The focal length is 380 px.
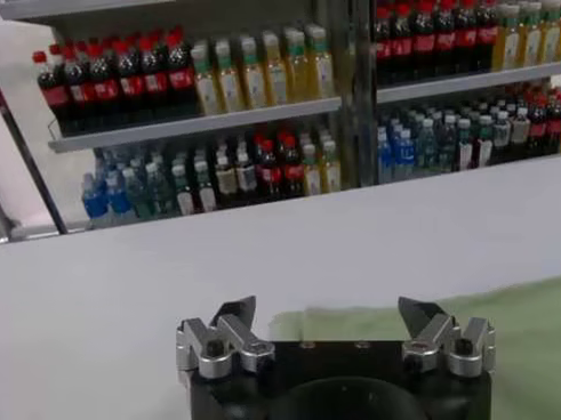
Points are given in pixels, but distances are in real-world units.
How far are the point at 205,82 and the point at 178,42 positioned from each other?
0.127m

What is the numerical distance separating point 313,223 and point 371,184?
872mm

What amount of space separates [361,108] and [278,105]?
0.256 meters

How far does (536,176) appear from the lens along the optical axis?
418 millimetres

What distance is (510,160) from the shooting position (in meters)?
1.297

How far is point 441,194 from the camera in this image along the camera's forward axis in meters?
0.413

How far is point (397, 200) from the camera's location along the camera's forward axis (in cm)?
41.5

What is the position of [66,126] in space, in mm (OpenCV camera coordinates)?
(-618, -243, 1132)

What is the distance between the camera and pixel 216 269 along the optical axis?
0.351 meters

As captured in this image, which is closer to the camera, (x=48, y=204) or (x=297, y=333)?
(x=297, y=333)

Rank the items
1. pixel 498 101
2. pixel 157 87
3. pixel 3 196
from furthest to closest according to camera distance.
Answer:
pixel 3 196 → pixel 498 101 → pixel 157 87

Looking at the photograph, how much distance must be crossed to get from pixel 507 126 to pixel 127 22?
1.317 metres

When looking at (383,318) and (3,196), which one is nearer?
(383,318)

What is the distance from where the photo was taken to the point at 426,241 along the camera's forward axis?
0.348 m

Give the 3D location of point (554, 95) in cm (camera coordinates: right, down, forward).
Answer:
(98.3, -41.1, 126.9)

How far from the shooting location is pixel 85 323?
312 millimetres

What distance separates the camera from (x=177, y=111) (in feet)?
3.782

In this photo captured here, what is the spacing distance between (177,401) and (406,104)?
4.533 ft

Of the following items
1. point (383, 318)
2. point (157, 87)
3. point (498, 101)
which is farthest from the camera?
point (498, 101)

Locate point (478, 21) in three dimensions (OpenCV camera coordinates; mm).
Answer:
(616, -588, 1123)

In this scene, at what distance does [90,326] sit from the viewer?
308 millimetres

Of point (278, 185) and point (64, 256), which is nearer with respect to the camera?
point (64, 256)

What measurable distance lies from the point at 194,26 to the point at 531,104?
1201 mm
